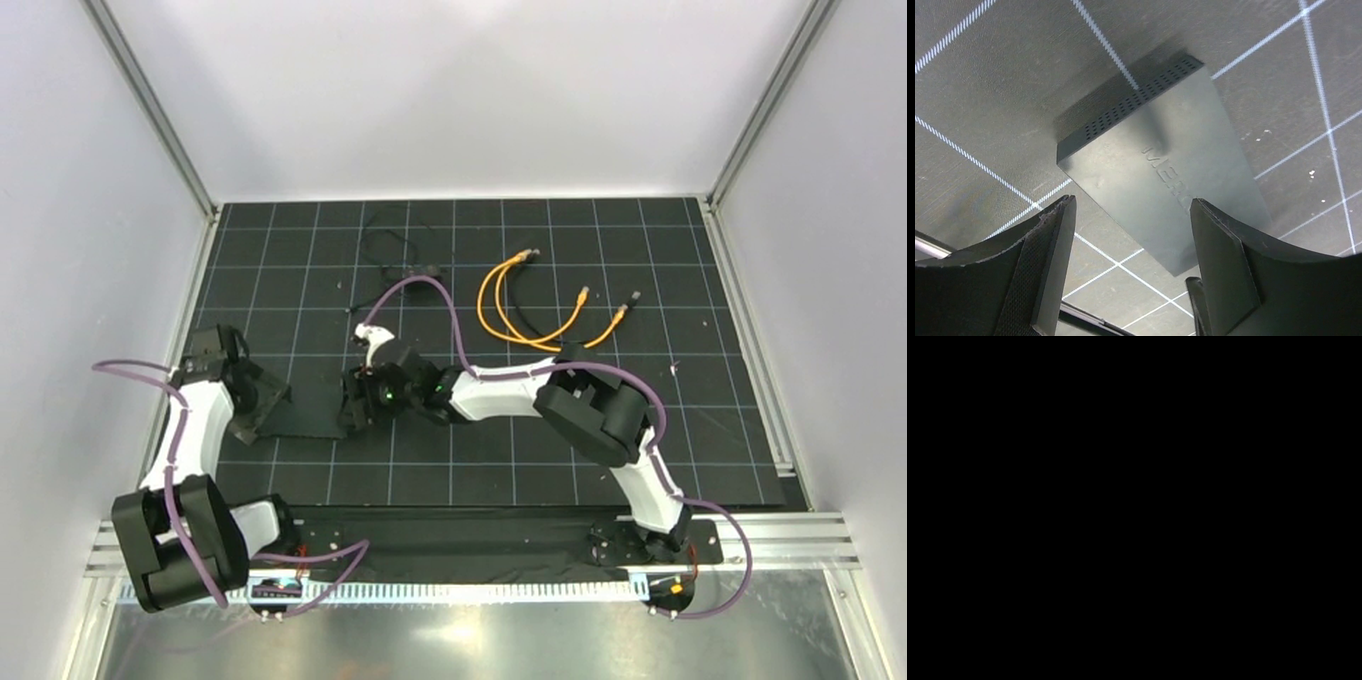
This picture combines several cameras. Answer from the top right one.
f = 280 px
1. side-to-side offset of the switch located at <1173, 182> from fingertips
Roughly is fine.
Right: 0.03 m
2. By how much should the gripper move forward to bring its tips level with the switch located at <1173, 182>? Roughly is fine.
~0.03 m
